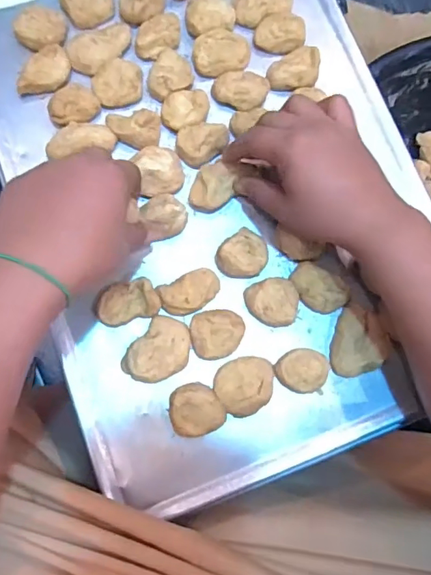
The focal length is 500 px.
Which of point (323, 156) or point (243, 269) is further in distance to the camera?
point (243, 269)

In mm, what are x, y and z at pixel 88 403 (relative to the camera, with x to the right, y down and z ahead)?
(-95, 86, 376)

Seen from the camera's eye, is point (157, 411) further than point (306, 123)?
Yes

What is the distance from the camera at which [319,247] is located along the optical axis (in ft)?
1.321

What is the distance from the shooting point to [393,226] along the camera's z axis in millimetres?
327

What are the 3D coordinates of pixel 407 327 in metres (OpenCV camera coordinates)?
(0.129, 0.026, 0.337)

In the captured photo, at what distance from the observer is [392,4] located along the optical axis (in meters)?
0.861

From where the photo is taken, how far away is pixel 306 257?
40.0 centimetres

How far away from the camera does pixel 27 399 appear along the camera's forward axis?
15.83 inches

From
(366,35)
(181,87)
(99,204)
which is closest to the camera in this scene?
(99,204)

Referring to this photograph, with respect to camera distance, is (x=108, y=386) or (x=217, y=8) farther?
(x=217, y=8)

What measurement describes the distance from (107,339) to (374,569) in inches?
10.08

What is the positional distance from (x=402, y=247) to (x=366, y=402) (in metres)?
0.131

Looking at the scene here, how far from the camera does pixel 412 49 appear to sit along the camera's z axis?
2.178 ft

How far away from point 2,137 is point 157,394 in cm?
23.9

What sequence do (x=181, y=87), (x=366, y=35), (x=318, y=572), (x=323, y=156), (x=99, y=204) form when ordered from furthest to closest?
1. (x=366, y=35)
2. (x=181, y=87)
3. (x=318, y=572)
4. (x=323, y=156)
5. (x=99, y=204)

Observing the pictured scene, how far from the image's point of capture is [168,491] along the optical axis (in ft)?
1.209

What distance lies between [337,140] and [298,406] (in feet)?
0.655

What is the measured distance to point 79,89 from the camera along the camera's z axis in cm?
38.8

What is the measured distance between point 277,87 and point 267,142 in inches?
4.33

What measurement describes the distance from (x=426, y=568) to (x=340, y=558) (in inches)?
2.31

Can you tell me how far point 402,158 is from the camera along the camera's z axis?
0.431 m

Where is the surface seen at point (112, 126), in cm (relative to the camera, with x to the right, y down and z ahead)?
(-8.5, -13.2, 39.9)
